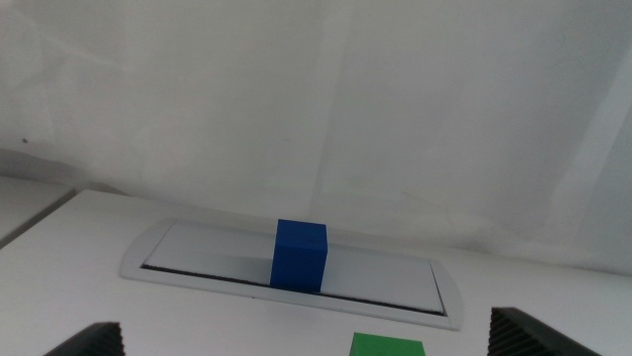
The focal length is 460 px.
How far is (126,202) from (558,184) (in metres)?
0.502

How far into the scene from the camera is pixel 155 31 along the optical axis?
0.481 m

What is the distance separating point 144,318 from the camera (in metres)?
0.365

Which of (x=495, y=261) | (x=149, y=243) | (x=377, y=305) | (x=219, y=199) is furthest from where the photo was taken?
(x=219, y=199)

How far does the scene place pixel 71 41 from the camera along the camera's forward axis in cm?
49.7

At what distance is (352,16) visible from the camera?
456 millimetres

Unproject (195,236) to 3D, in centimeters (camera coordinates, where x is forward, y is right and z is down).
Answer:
(48.6, -12.8, 6.2)

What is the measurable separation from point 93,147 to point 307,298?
329 mm

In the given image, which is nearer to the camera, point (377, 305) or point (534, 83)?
point (377, 305)

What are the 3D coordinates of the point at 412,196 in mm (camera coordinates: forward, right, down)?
(543, 116, 22)

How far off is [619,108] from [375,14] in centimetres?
27.9

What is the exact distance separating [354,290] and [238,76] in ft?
0.837

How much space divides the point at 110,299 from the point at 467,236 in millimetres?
400

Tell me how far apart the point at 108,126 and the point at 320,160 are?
25.0 cm

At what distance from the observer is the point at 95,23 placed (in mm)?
484

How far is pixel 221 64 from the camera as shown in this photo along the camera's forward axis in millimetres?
489

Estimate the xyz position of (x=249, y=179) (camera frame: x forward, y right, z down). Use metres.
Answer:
(0.548, -0.080, 0.001)

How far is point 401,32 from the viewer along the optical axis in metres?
0.461

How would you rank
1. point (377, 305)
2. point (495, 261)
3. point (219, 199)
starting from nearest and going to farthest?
point (377, 305), point (495, 261), point (219, 199)

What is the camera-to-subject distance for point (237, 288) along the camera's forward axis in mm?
411

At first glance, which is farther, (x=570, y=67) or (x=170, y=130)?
(x=170, y=130)

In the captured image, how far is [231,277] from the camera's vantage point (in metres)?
0.427

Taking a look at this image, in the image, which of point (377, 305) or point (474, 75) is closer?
point (377, 305)
